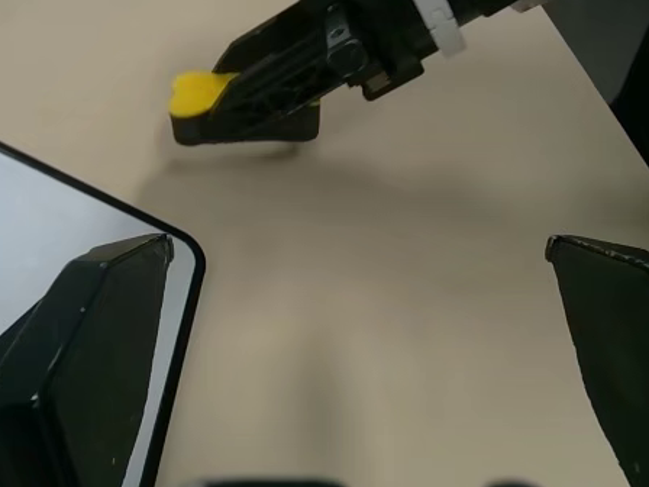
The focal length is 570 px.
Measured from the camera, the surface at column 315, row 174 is 29.7 cm away.
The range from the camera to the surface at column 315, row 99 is 23.1 cm.
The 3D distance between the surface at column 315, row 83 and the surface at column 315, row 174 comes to 7.7 cm.
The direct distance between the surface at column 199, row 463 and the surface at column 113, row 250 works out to 13.3 cm.
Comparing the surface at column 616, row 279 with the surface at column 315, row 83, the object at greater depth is the surface at column 315, row 83.
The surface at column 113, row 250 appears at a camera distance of 8.6 cm.
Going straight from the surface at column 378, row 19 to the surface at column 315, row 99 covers 4.1 cm.
